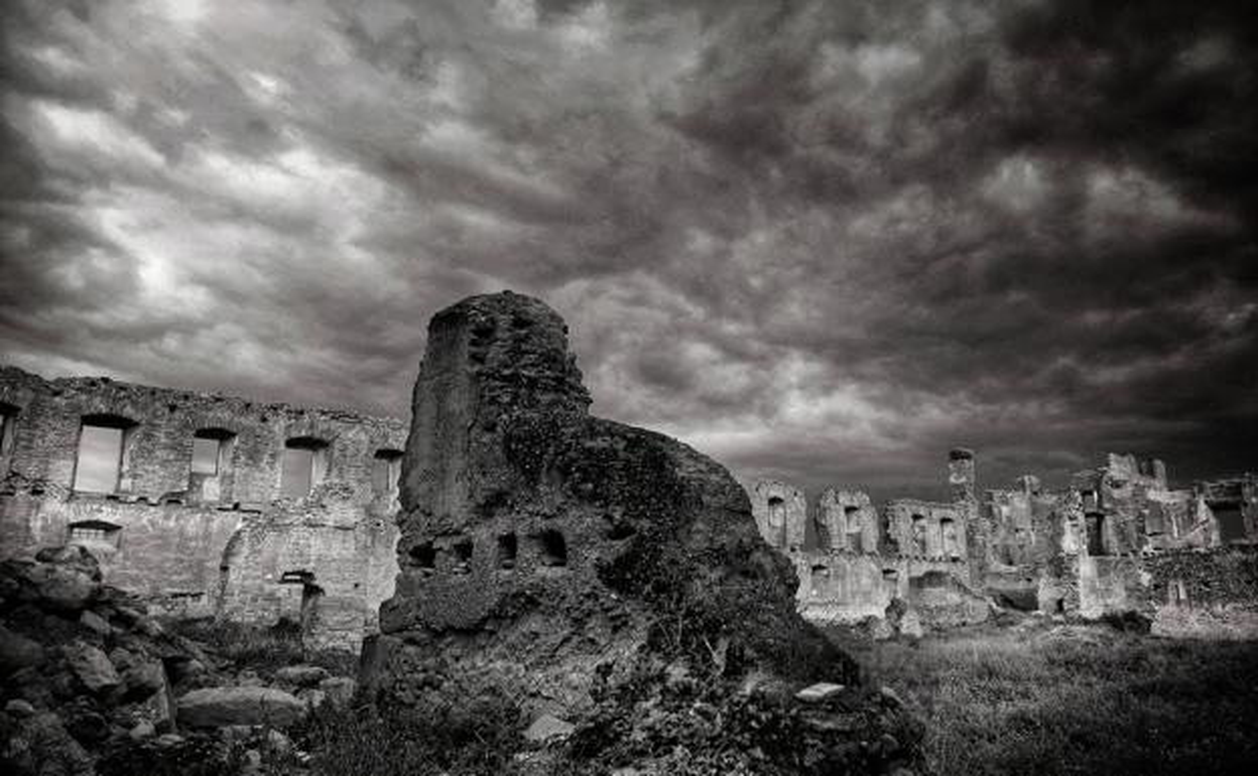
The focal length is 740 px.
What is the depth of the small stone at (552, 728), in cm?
567.2
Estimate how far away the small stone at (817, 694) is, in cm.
509.4
